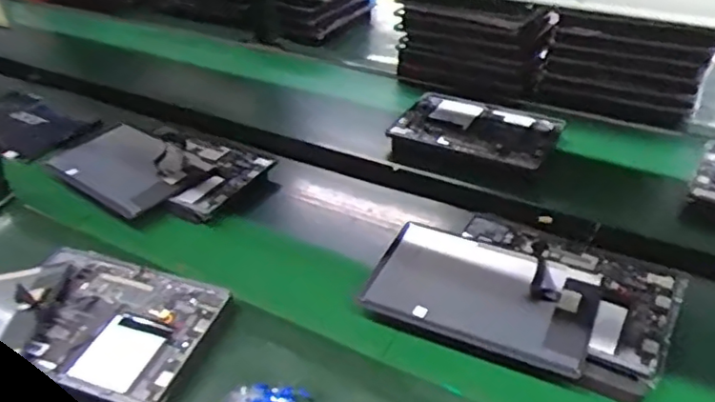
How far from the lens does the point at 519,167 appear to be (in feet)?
3.03

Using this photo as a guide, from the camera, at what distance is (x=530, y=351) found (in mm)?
645

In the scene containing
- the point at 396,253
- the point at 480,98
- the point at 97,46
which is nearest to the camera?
the point at 396,253

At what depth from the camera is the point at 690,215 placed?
0.86m

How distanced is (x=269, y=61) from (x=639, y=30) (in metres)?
0.78

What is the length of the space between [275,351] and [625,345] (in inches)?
14.84

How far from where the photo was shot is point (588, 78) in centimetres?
106.7

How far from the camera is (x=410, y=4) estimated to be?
3.765 feet

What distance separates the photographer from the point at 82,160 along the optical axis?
1037 mm

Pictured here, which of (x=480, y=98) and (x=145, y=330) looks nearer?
(x=145, y=330)

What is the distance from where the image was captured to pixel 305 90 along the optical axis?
135.4 centimetres

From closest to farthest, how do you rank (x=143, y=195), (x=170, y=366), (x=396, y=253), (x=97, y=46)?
(x=170, y=366)
(x=396, y=253)
(x=143, y=195)
(x=97, y=46)

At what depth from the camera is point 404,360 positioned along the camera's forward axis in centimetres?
67.7

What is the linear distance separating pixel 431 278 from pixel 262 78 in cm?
80.7

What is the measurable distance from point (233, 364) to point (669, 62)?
2.725 ft

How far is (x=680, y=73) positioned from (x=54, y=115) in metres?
1.15

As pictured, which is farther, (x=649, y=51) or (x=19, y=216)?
(x=649, y=51)

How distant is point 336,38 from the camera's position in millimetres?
1443

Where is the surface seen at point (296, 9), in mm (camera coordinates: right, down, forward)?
(-141, -439, 1399)

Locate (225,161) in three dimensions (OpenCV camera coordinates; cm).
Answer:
(-21.3, -6.4, 98.8)

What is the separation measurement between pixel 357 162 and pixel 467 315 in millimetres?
406

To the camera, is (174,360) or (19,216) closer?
(174,360)

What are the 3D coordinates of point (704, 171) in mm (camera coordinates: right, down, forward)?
(498, -42, 877)
